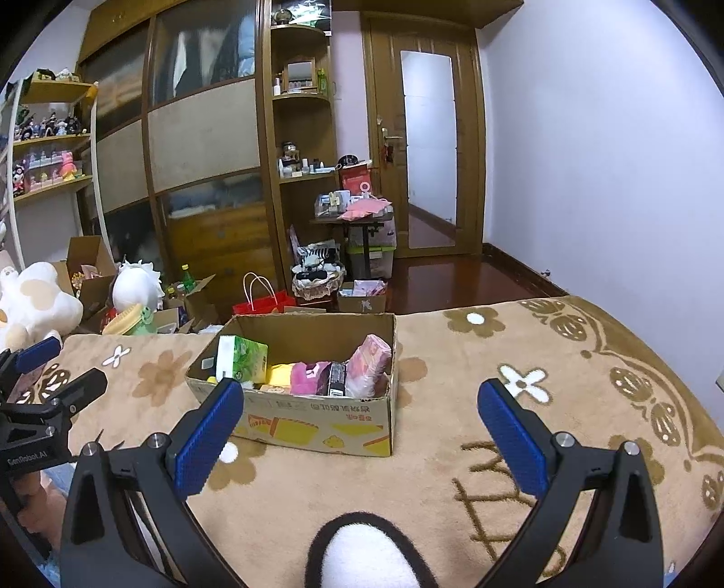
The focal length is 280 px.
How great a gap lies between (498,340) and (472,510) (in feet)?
0.992

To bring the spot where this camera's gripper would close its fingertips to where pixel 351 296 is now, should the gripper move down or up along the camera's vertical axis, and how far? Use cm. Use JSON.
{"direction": "up", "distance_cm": 5.8}

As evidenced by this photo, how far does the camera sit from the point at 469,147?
1.773 meters

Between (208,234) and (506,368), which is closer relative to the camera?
(506,368)

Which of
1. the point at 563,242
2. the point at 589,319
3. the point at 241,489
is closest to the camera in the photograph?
the point at 241,489

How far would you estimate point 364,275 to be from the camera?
1.605 meters

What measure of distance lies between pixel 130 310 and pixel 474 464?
1012mm

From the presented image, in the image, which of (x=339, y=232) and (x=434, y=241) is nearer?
(x=339, y=232)

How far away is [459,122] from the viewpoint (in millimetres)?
1677

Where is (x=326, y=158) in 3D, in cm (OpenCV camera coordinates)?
(-19.1, -79.5, 142.1)

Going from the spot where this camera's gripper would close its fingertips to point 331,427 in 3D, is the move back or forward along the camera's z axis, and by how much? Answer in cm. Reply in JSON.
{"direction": "forward", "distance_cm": 13.5}

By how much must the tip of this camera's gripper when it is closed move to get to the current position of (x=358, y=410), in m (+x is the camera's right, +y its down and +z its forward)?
(-0.004, 0.064, 0.115)

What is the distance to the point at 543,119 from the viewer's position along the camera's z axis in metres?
1.141

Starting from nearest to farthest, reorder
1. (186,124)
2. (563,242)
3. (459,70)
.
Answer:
(186,124) → (563,242) → (459,70)

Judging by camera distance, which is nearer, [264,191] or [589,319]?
[589,319]

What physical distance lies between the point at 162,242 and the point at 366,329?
56.99 inches

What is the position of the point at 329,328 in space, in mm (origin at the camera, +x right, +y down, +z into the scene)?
(-42, 37, 375)

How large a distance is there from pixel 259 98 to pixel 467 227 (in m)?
1.750

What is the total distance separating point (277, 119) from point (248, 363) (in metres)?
1.454

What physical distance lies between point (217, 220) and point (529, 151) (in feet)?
6.362

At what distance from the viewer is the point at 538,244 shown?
1.516m

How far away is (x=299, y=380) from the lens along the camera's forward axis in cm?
33.6

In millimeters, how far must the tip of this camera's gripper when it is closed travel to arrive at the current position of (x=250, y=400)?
187

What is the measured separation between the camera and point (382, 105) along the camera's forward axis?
1.581 metres

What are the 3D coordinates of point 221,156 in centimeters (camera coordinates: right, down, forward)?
(-67.4, -70.0, 110.3)

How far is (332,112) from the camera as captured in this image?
130.0 centimetres

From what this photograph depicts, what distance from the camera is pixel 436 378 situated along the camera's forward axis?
1.267 ft
